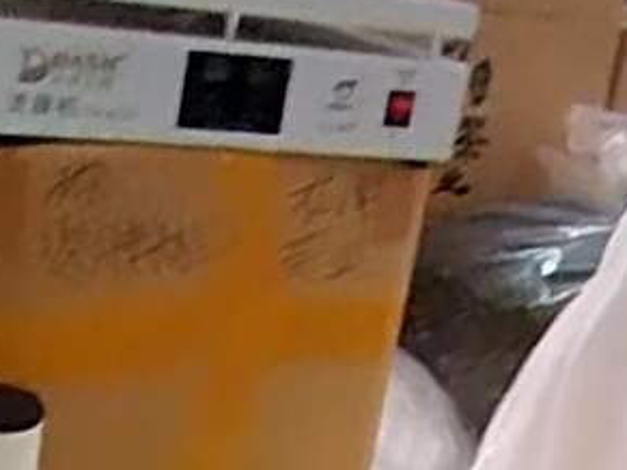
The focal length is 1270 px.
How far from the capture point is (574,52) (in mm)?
1732

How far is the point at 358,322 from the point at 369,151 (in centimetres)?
15.2

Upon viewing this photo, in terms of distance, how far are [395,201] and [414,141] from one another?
0.178ft

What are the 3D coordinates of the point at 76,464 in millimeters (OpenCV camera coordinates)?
(-185, 180, 984)

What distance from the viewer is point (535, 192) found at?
67.85 inches

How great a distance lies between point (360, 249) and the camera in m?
1.07

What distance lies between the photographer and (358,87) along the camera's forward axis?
1.02 meters

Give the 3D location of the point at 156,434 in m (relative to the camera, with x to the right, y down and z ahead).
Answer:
(-0.127, 0.161, 1.021)

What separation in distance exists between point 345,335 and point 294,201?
0.467 ft

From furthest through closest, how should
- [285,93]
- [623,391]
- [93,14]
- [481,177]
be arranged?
1. [481,177]
2. [285,93]
3. [93,14]
4. [623,391]

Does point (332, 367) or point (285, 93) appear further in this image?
point (332, 367)

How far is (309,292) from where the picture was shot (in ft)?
3.47

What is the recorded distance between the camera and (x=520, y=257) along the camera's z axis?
148.7cm

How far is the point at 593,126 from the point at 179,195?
3.099 feet

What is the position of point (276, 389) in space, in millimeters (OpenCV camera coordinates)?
(-31, 130, 1073)

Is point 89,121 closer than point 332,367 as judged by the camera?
Yes

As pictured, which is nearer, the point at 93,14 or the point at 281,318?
the point at 93,14

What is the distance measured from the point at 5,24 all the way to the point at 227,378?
0.35 metres

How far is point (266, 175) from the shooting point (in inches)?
39.05

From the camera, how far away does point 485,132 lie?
5.560ft

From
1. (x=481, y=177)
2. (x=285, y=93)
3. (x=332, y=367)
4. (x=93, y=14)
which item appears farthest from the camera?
(x=481, y=177)

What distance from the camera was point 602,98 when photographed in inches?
69.91

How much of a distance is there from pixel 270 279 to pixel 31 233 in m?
0.22
